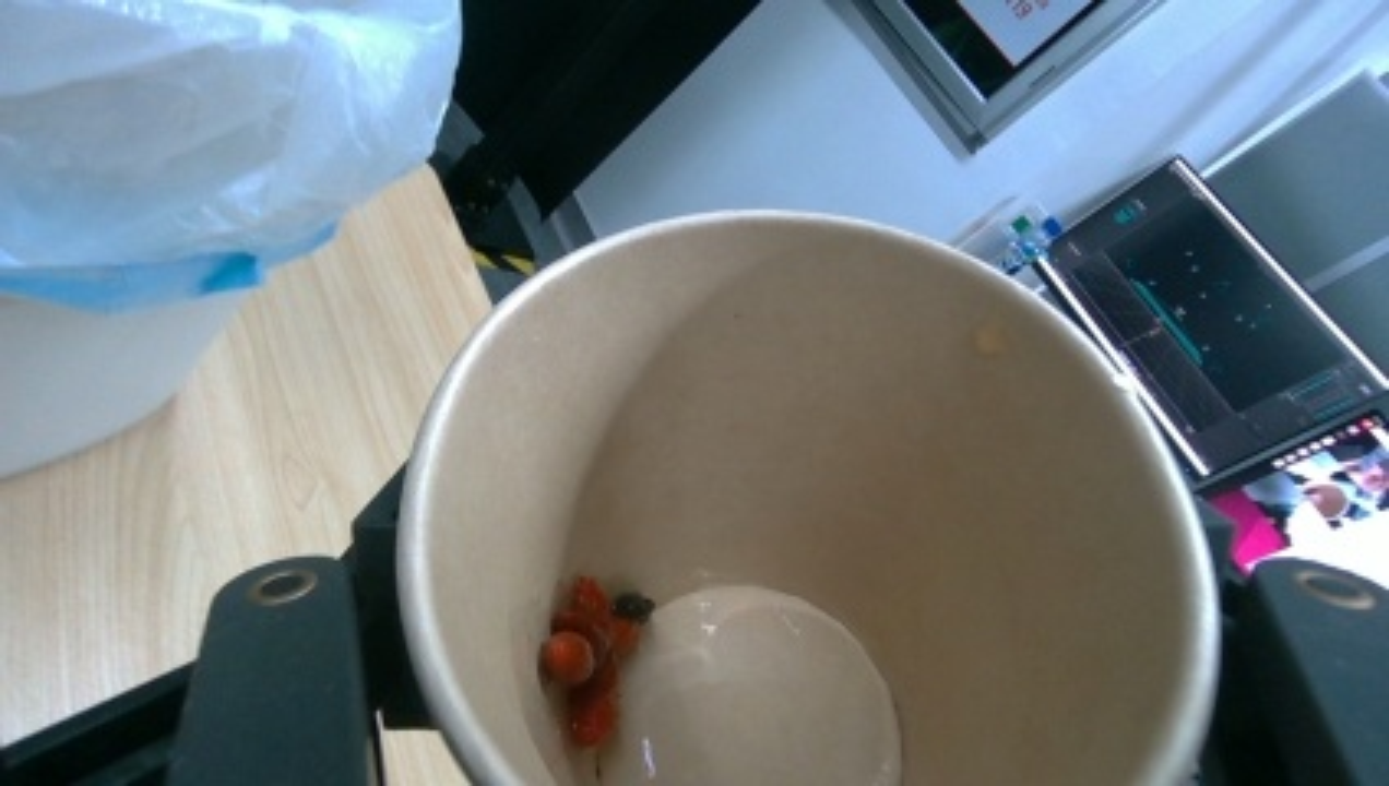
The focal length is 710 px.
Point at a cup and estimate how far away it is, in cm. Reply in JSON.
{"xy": [850, 456], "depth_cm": 11.7}
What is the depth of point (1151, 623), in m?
0.067
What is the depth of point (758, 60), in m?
1.585
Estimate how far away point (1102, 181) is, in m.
1.461
